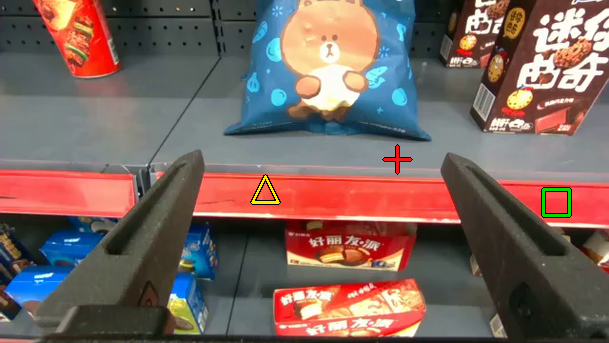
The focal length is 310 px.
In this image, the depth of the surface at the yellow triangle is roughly 11.2 in.
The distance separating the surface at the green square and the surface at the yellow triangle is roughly 10.4 in.
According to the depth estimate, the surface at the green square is 11.0 in from the camera.
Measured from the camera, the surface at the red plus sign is 11.4 in away.
